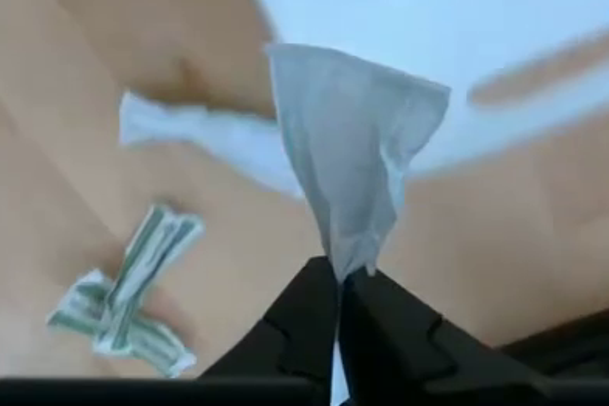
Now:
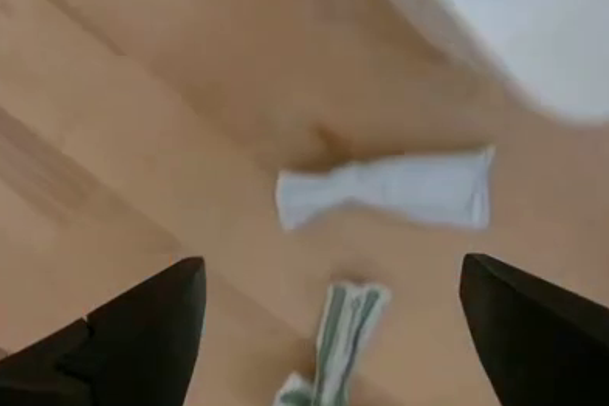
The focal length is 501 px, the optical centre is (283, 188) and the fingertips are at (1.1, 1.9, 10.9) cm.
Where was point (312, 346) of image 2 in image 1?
[121, 250]
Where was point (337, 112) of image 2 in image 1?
[202, 54]
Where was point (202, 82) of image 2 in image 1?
out of view
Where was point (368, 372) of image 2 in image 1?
[167, 286]
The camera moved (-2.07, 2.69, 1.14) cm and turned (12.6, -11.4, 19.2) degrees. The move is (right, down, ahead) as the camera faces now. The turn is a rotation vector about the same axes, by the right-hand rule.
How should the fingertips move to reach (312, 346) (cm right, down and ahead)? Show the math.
In image 1: (121, 250)
Lens distortion: small
With the camera's turn undone = (121, 250) rotated by (-12.6, 11.4, -19.2) degrees = (266, 396)
Disparity in y = 396 - 346 = 50 px
Pixels from centre = 396 - 188 = 208 px
Depth = (focal length * move down - pixels from centre * move ahead) / disparity = (501 * 2.69 - 208 * 1.14) / 50 = (1347.69 - 237.12) / 50 = 1110.57 / 50 = 22.2 cm
Right of the camera = (x - centre x) * depth / focal length = (312 - 283) * 22.2 / 501 = 1.3 cm
Down from the camera = (y - centre y) * depth / focal length = (346 - 188) * 22.2 / 501 = 7.0 cm
Offset = (right, down, depth) - fingertips = (1.3, 7.0, 22.2) - (1.1, 1.9, 10.9) = (0.2, 5.1, 11.3) cm
Between the fingers? no
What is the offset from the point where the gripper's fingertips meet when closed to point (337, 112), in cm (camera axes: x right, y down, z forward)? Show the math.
In image 1: (202, 54)
Lens distortion: small
With the camera's turn undone = (202, 54) rotated by (-12.6, 11.4, -19.2) degrees = (282, 183)
Disparity in y = 183 - 112 = 71 px
Pixels from centre = 183 - 188 = -5 px
Depth = (focal length * move down - pixels from centre * move ahead) / disparity = (501 * 2.69 - (-5) * 1.14) / 71 = (1347.69 - (-5.7)) / 71 = 1353.39 / 71 = 19.1 cm
Right of the camera = (x - centre x) * depth / focal length = (337 - 283) * 19.1 / 501 = 2.1 cm
Down from the camera = (y - centre y) * depth / focal length = (112 - 188) * 19.1 / 501 = -2.9 cm
Offset = (right, down, depth) - fingertips = (2.1, -2.9, 19.1) - (1.1, 1.9, 10.9) = (1.0, -4.8, 8.2) cm
Between the fingers? no
